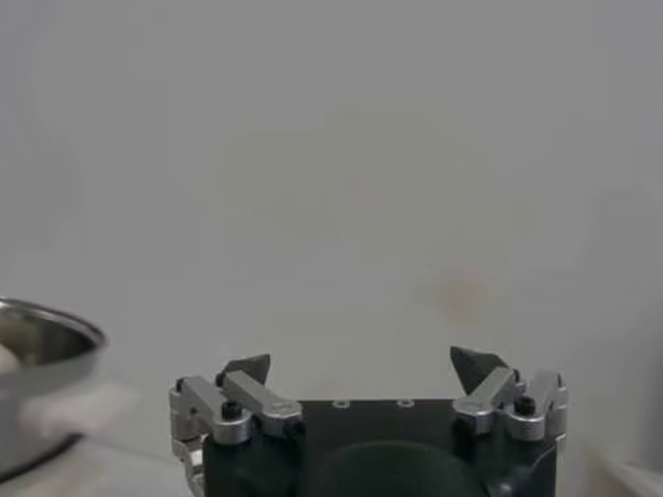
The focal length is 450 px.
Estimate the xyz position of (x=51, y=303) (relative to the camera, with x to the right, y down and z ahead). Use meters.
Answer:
(-0.425, 0.083, 0.680)

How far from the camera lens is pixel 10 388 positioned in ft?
0.932

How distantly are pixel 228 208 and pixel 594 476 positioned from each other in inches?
25.38

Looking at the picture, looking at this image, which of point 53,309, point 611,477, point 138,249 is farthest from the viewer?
point 138,249

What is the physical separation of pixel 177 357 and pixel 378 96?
19.14 inches

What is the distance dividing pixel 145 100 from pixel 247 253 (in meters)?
0.282

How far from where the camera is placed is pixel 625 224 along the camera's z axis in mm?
624

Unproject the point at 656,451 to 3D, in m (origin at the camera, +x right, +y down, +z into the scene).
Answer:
(0.459, 0.286, 0.604)

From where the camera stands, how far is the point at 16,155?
696mm

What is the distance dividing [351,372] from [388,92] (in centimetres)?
41.2

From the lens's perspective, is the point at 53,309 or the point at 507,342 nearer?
the point at 53,309

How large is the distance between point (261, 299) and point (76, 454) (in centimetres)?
33.7

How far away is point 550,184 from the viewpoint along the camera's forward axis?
63.5 cm

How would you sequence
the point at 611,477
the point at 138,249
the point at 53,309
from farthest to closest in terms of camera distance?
1. the point at 138,249
2. the point at 611,477
3. the point at 53,309

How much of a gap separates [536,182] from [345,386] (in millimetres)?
405

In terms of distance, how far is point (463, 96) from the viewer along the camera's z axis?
649 mm

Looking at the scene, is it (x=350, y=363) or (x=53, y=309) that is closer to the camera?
(x=53, y=309)

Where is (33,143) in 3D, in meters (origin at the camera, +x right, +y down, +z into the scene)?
(-0.461, -0.161, 0.695)

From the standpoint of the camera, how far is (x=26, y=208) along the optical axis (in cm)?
69.1

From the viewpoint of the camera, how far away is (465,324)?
0.633 metres

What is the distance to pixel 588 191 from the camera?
630 millimetres

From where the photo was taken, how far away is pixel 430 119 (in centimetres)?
65.1

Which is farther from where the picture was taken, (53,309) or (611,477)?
(611,477)
